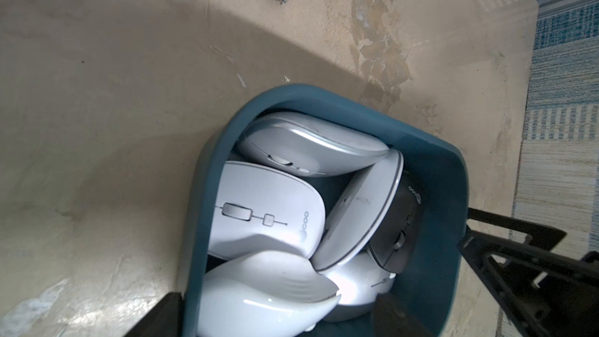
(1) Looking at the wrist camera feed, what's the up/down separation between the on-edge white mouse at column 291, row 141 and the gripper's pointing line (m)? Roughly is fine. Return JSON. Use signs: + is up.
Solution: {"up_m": 0.04}
